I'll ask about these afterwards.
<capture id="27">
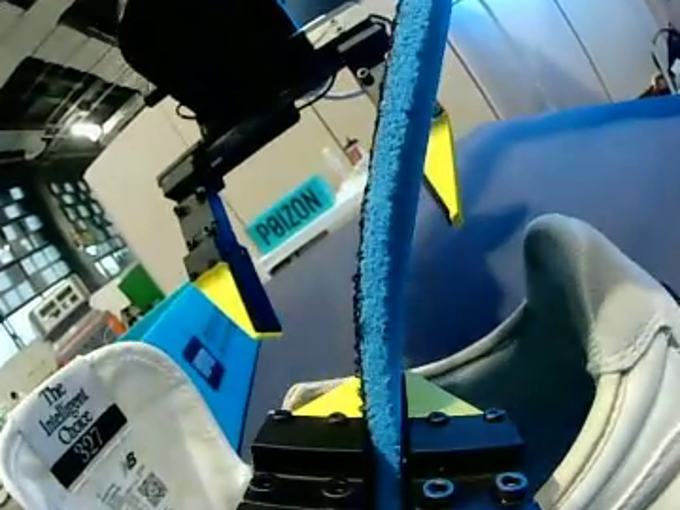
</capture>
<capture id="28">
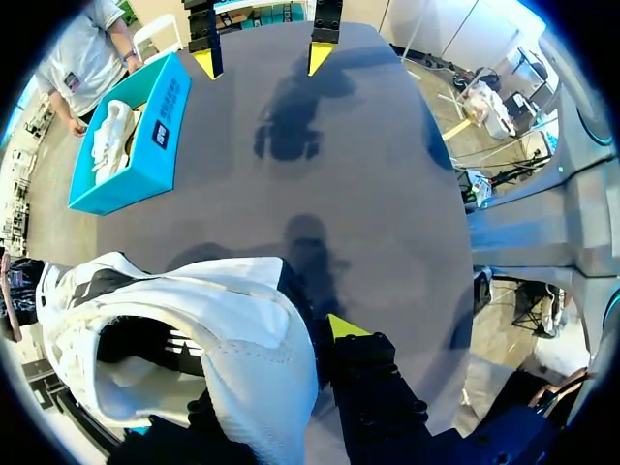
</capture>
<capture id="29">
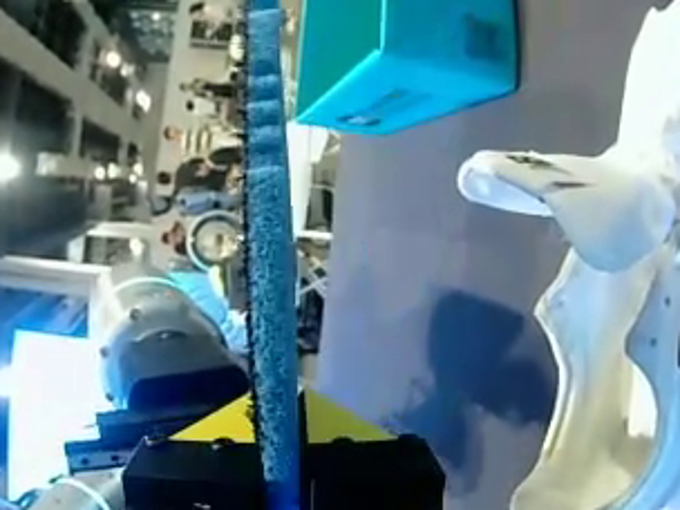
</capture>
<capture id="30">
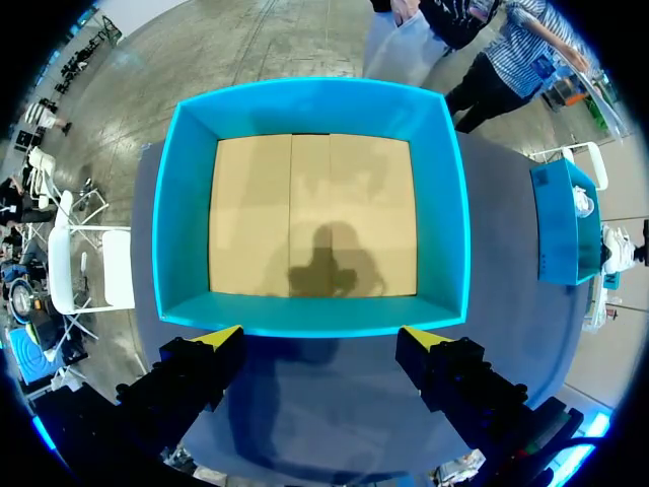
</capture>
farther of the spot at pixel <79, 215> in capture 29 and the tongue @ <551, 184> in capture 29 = spot at pixel <79, 215> in capture 29
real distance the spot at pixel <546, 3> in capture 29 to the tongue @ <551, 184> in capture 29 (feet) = 1.0
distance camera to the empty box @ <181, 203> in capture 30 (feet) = 0.8
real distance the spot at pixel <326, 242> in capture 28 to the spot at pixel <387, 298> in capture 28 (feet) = 0.5
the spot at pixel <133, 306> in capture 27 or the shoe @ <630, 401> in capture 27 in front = shoe @ <630, 401> in capture 27
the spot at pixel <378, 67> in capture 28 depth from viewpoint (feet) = 1.3
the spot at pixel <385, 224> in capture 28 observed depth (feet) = 1.2
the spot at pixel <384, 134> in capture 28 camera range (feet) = 1.3
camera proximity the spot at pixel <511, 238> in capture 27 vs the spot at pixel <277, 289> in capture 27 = spot at pixel <511, 238> in capture 27
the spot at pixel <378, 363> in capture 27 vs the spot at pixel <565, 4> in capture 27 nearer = spot at pixel <378, 363> in capture 27
